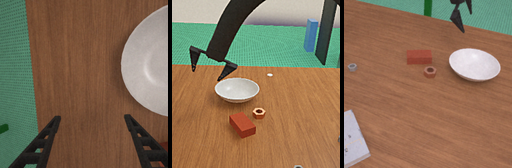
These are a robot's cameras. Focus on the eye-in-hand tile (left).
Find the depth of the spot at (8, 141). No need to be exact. approximately 1.97 m
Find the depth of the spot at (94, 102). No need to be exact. approximately 0.28 m
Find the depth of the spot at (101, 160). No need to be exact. approximately 0.30 m
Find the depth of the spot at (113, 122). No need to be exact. approximately 0.27 m
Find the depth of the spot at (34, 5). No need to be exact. approximately 0.32 m
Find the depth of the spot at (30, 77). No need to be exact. approximately 1.50 m
